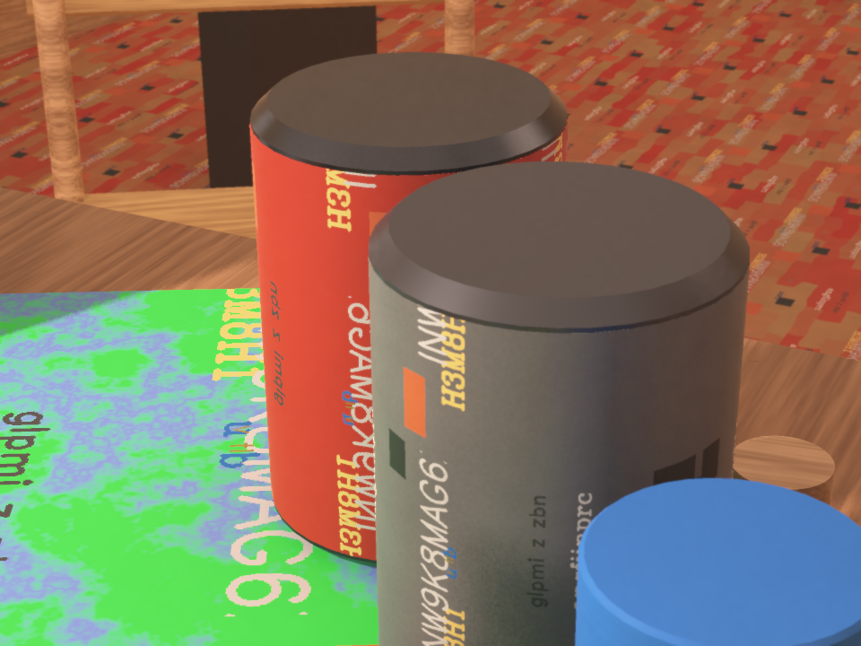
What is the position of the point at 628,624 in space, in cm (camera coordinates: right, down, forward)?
(3.0, 4.5, 26.1)

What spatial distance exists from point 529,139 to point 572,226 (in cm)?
5.4

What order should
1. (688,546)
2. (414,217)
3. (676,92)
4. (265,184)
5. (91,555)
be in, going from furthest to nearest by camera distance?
(676,92)
(91,555)
(265,184)
(414,217)
(688,546)

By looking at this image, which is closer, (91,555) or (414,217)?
(414,217)

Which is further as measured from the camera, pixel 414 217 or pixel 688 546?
pixel 414 217

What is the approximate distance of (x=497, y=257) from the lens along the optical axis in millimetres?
323

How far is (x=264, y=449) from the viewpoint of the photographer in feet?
1.562

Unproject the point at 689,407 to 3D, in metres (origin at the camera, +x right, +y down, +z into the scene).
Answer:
(0.048, 0.016, 0.322)

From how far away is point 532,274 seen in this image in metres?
0.317

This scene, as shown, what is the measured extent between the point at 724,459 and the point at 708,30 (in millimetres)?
3449

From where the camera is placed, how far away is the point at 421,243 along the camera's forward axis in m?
0.329

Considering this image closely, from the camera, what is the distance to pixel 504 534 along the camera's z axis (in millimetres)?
327

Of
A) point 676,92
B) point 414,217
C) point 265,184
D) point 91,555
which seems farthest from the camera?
point 676,92

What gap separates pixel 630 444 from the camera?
31.9 cm

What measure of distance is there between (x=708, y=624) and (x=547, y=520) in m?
0.068

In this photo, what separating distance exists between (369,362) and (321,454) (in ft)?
0.101

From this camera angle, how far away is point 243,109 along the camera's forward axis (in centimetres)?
274.4

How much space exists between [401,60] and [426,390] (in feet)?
0.426

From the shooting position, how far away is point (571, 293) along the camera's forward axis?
1.014ft

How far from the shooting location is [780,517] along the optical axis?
285 millimetres

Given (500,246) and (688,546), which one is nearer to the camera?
(688,546)

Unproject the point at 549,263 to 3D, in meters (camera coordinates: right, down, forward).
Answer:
(0.022, -0.011, 0.321)

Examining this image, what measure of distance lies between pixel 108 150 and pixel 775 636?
2.915m
